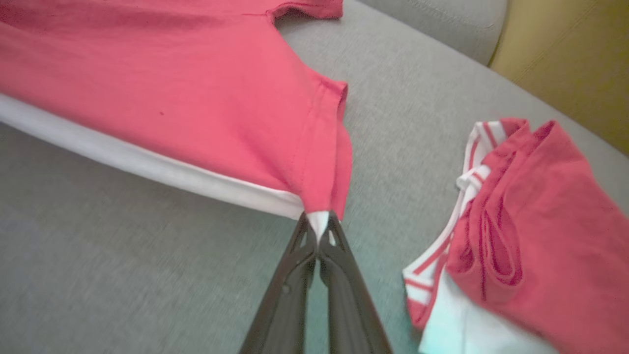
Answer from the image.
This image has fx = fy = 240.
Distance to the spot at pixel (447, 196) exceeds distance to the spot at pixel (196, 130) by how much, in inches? 1.6 inches
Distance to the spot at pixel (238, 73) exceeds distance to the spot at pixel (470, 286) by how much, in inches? 1.2 inches
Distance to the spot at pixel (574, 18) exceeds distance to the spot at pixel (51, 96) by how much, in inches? 6.2 inches
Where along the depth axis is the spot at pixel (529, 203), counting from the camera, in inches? 5.8 inches
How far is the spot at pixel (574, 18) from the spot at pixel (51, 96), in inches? 21.4 inches
